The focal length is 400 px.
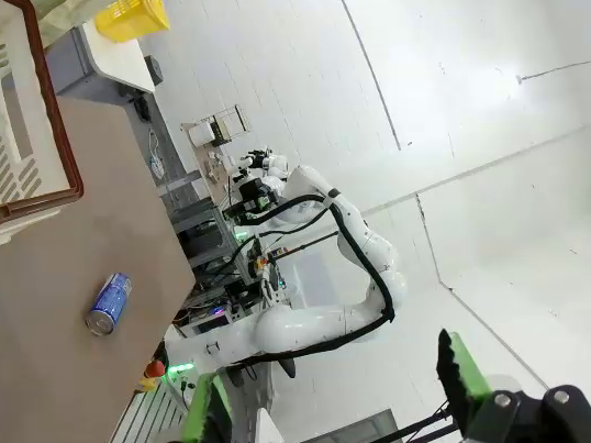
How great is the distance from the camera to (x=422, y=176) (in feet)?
14.250

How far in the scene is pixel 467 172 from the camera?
14.085 feet

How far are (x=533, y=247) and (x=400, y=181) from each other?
1922mm

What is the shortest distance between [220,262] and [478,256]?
3.314m

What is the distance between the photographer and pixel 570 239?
406.6 centimetres

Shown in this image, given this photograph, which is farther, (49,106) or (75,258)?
(75,258)

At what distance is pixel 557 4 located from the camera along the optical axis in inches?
140.09

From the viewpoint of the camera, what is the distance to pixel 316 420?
3.388 m

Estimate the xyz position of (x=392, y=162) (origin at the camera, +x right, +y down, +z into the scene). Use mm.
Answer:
(1079, -668, 4315)

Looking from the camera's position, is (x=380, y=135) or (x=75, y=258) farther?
(x=380, y=135)

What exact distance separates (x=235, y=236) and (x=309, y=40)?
99.83 inches

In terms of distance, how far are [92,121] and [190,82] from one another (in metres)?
3.623

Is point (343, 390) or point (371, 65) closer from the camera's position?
point (343, 390)

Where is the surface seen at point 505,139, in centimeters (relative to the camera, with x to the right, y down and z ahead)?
(245.1, -99.4, 415.2)

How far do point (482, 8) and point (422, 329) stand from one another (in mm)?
3707

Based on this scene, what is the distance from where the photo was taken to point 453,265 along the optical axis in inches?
181.69

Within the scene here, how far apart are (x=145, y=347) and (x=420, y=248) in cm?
422.4

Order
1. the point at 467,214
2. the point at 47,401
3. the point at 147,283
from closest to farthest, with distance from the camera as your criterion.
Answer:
1. the point at 47,401
2. the point at 147,283
3. the point at 467,214

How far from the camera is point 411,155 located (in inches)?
168.78

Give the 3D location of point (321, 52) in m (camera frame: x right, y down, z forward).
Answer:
(0.271, -1.827, 4.028)

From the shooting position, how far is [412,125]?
13.750ft

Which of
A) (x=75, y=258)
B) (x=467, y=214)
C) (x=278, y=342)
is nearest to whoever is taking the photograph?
(x=75, y=258)

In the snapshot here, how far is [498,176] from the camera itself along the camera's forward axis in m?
4.278
